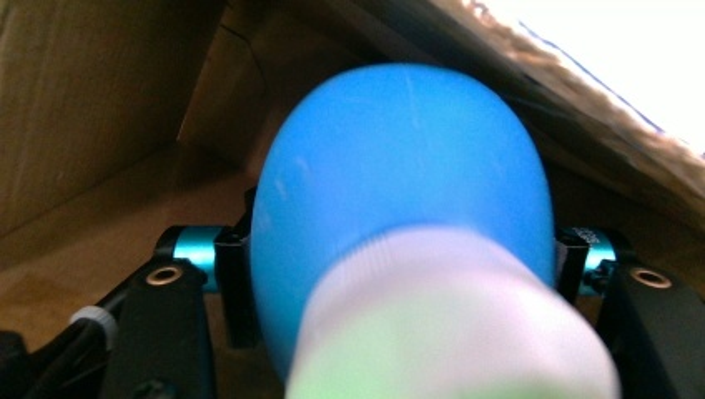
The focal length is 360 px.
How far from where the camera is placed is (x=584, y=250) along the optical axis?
100 millimetres

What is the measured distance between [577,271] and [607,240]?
0.01m

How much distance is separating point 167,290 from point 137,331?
13 millimetres

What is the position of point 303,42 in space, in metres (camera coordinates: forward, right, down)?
(0.208, -0.027, -0.090)

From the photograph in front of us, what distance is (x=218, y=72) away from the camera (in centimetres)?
21.0

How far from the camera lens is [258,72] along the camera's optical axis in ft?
0.69

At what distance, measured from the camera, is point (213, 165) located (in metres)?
0.22

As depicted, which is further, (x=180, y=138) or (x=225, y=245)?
(x=180, y=138)

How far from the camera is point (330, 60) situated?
8.25 inches

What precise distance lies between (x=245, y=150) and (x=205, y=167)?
0.03 metres

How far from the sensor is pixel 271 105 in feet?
0.71

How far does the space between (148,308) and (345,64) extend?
173 mm

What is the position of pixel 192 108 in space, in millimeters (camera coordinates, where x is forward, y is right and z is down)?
(214, -95, -54)

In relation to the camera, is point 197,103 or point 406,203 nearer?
point 406,203

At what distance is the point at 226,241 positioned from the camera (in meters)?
0.10

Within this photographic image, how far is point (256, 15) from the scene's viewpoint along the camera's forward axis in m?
0.20

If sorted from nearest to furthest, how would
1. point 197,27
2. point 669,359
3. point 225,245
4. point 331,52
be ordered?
1. point 669,359
2. point 225,245
3. point 197,27
4. point 331,52
